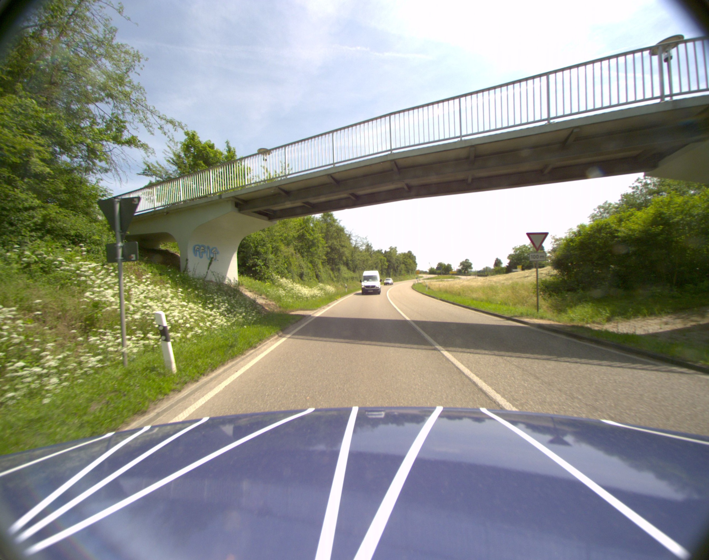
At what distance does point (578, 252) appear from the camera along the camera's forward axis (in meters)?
11.6

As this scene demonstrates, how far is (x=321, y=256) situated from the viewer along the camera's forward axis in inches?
1275

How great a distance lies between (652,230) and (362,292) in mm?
25491

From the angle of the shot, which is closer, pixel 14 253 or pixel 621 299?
pixel 14 253

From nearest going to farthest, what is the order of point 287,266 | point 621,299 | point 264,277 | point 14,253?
point 14,253, point 621,299, point 264,277, point 287,266

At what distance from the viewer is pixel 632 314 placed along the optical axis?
27.7 feet

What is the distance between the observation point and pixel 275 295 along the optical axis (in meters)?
15.0

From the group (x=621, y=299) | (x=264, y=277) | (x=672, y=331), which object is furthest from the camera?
(x=264, y=277)

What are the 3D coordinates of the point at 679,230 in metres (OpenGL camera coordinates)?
(11.64, 1.89, -8.95)

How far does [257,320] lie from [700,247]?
1529 centimetres

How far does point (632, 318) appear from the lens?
27.3 ft

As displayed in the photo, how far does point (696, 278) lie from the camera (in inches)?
353

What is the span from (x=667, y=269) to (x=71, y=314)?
18.2 m

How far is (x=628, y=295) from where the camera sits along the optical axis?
9.79 meters

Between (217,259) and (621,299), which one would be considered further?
(217,259)

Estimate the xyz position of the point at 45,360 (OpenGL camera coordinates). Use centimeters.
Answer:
(-506, -127, -405)

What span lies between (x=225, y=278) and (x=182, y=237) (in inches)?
113

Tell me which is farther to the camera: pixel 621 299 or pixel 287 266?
pixel 287 266

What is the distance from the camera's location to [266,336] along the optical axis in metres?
6.71

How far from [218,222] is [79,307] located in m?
6.73

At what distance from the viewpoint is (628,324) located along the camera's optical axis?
814 centimetres

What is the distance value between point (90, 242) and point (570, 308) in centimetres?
1738

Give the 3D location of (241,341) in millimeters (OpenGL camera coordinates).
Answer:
(-2728, -1412, -5941)
